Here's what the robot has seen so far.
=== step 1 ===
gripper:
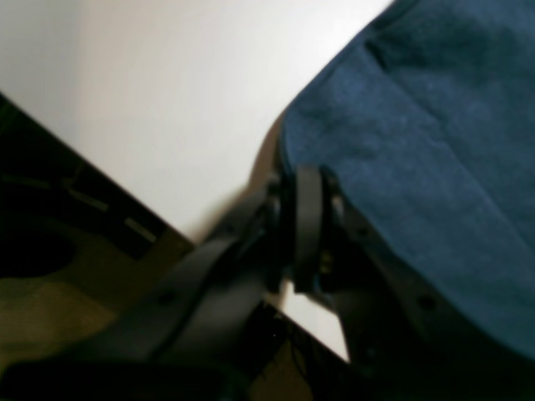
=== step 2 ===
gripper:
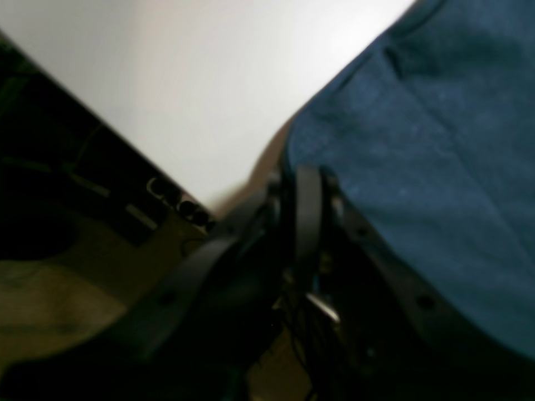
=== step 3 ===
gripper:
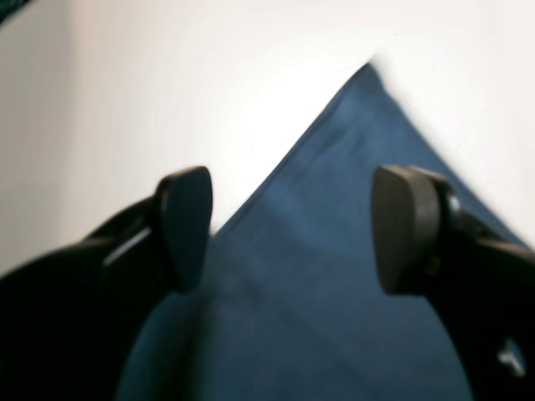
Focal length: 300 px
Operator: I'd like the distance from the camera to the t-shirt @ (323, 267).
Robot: It's about 234 mm away.
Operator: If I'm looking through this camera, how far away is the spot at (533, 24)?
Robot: It's roughly 330 mm from the lens.
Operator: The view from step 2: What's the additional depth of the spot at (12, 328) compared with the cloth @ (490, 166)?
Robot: Looks like 596 mm.
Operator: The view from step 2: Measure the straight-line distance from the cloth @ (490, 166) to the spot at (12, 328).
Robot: They're about 955 mm apart.
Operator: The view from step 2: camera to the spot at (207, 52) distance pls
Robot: I'd say 123 mm.
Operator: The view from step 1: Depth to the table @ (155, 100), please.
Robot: 122 mm.
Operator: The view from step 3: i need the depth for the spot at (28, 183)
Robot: Roughly 210 mm from the viewpoint.
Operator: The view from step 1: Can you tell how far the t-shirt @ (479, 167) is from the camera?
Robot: I'd say 141 mm.
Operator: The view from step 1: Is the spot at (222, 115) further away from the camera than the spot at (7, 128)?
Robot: Nope
